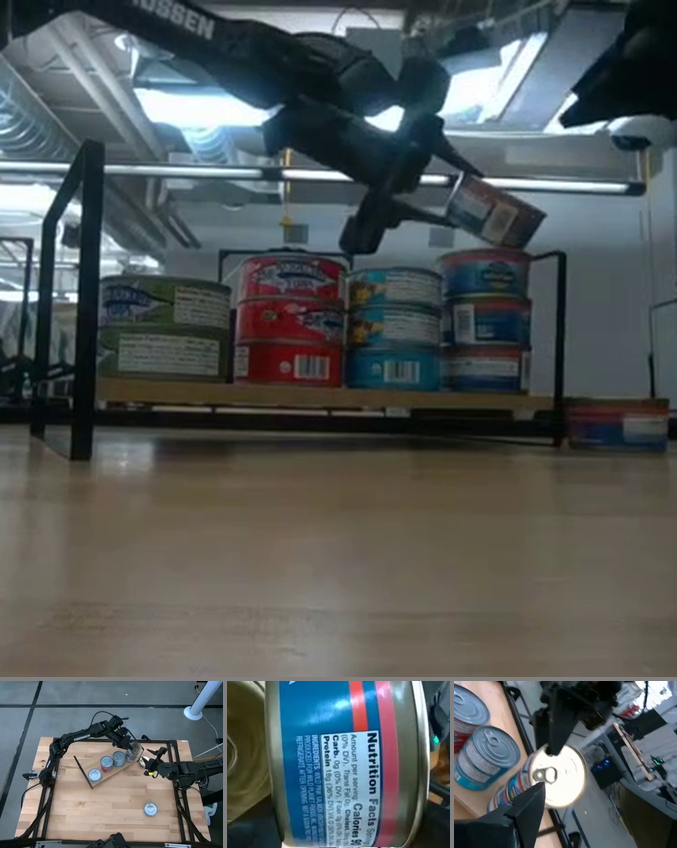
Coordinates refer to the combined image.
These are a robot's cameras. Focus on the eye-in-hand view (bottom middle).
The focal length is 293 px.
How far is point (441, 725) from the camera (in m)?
0.86
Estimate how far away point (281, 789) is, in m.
0.08
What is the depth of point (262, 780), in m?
0.14
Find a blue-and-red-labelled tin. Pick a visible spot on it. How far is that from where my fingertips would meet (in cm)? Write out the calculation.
Where the fingertips would meet: at (337, 804), depth ≈ 11.0 cm
Blue-and-red-labelled tin: at (348, 741), depth ≈ 7.9 cm
Forward = object depth − fingertip depth = 7.9 − 11.0 = -3.1 cm
Right of the fingertips ≈ 0.0 cm
Down from the fingertips ≈ -2.2 cm
Distance = √(forward² + right² + down²) = √((-3.1)² + 0.0² + (-2.2)²) = 3.8 cm
